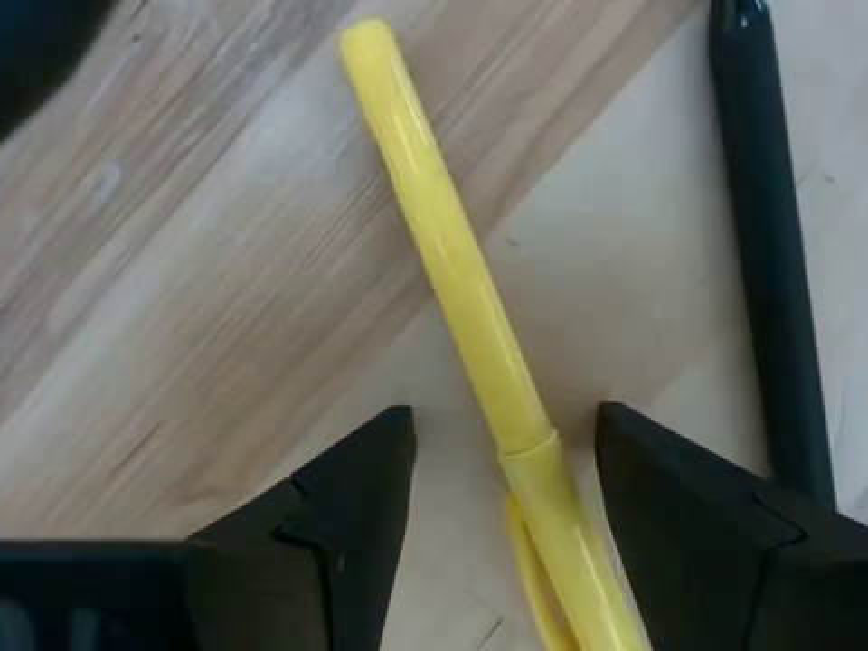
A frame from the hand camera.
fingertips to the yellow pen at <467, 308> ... 28 millimeters
